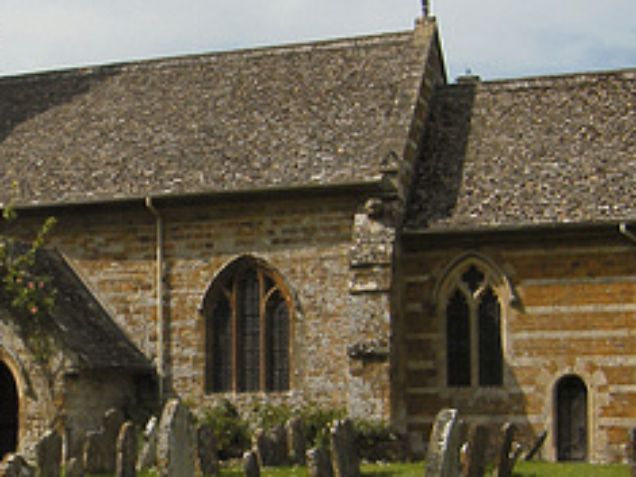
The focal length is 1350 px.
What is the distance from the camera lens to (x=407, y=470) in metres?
21.3

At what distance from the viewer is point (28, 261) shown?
77.8ft

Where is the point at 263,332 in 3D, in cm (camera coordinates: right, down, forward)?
(-103, 177, 2570)

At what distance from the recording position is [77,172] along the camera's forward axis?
27036 millimetres

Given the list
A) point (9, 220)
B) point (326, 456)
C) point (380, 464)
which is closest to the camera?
point (326, 456)

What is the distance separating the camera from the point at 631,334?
24457 mm

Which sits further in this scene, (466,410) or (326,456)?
(466,410)

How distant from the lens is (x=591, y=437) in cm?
2444

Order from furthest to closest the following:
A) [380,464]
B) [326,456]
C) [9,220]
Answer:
[9,220]
[380,464]
[326,456]

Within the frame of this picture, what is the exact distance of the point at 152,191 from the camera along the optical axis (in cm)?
2572

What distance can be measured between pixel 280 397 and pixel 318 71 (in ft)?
24.5

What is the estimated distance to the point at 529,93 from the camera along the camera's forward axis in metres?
28.4

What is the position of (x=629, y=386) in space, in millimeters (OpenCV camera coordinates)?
(5377, 2601, 24387)

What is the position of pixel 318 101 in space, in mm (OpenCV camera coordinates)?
(-33, -2743, 27738)

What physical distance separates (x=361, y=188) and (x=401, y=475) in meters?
6.46

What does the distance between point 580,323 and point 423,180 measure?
4.10 meters

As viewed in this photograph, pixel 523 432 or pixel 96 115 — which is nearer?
pixel 523 432

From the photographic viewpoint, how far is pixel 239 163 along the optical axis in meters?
26.1

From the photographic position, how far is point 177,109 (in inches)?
1125

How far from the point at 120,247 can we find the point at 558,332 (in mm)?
8382

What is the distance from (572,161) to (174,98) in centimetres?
848

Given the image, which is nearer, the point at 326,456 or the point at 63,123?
the point at 326,456

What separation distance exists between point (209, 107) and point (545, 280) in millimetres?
8017
